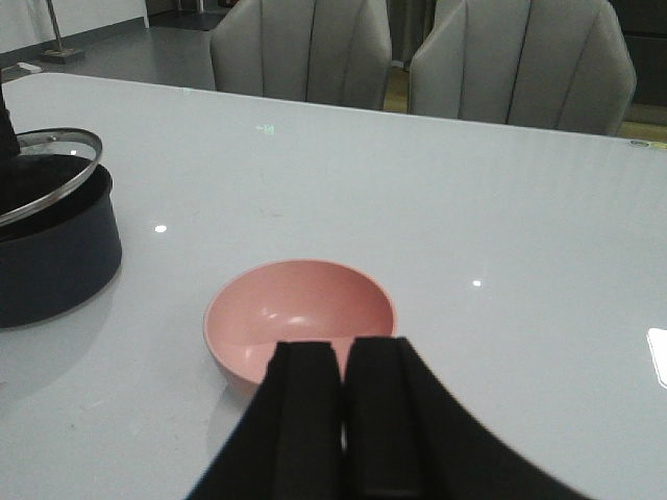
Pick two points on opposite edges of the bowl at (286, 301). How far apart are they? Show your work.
Physical size ≈ 13.3 cm
Edges: (204, 336), (391, 303)
Apparent size = √((391 - 204)² + (336 - 303)²) = 190 px
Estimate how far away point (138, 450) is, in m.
0.332
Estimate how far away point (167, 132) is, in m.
0.790
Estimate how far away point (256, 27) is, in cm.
132.9
